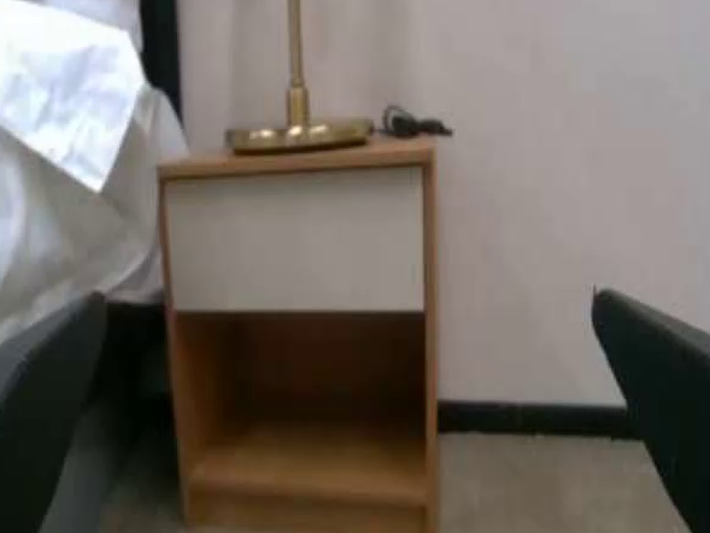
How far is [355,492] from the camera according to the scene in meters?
0.867

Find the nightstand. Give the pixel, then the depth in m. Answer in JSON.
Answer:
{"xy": [306, 340], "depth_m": 1.127}

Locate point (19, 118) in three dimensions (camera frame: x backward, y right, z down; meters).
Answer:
(-0.550, -0.330, -0.109)

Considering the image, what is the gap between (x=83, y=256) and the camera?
0.637 m

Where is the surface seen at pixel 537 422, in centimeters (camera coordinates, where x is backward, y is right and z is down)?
(-113.6, 33.8, 22.2)

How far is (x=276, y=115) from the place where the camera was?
111.3 cm

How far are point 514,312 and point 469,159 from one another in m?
0.228

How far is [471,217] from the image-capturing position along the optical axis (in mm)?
1099

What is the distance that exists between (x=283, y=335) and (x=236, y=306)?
1.015 ft

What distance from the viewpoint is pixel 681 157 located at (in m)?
1.040

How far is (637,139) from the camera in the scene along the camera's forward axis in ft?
3.425

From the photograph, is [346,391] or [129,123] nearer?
[129,123]

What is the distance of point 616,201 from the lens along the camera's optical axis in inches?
41.89

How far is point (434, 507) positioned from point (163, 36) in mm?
781

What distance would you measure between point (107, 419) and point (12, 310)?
0.423m

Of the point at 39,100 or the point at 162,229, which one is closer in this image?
the point at 39,100

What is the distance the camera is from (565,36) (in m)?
1.034

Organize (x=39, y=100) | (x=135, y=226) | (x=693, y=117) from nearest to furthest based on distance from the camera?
(x=39, y=100)
(x=135, y=226)
(x=693, y=117)
